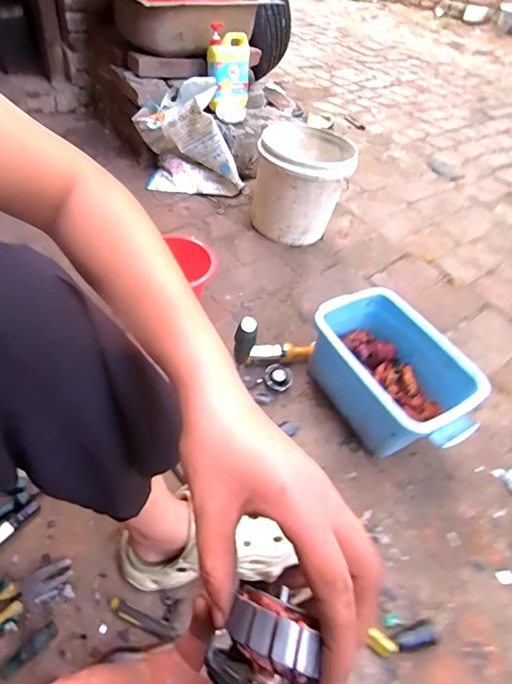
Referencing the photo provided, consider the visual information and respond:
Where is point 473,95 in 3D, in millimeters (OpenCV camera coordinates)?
(1223, -1409, 2217)

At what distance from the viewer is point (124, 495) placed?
396 millimetres

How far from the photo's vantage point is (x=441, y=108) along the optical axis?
6.766 ft

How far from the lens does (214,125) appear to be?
1087 mm

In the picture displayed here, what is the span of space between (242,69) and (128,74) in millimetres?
358

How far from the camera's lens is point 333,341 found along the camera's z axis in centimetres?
72.2

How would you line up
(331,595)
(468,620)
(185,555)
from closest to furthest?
(331,595)
(185,555)
(468,620)

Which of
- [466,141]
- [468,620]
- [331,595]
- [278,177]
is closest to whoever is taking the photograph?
[331,595]

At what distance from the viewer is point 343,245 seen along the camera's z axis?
3.842ft

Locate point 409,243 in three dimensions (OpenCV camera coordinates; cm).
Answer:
(45.6, -30.6, 122.6)

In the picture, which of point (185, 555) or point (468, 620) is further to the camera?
point (468, 620)

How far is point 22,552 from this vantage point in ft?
1.909

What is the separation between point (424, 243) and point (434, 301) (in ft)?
0.827

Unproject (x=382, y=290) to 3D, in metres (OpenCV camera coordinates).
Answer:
(0.246, -0.110, 0.816)

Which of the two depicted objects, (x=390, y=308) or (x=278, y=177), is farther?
(x=278, y=177)

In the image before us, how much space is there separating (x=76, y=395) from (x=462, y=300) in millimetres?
1074

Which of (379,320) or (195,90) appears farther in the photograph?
(195,90)

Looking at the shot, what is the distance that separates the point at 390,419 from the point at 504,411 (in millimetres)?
364

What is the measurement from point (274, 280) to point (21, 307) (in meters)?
0.796

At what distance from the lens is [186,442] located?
23.8 cm

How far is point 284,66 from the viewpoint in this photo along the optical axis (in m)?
2.276

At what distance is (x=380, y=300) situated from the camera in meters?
0.828

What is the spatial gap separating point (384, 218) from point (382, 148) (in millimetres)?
619
